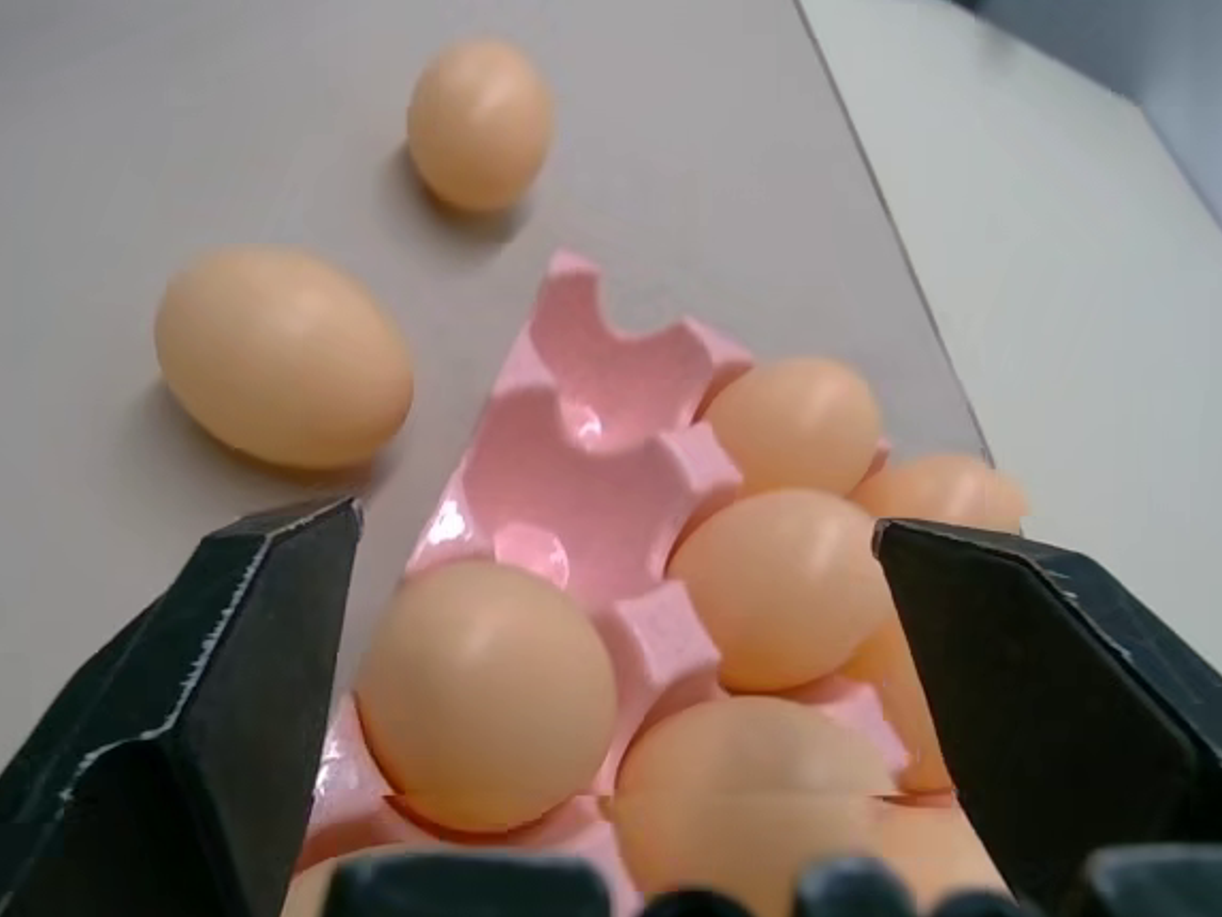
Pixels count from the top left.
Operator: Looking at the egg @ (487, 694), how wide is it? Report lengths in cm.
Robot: Approximately 4.0 centimetres.
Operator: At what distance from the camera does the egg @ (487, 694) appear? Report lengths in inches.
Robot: Close to 4.8 inches.
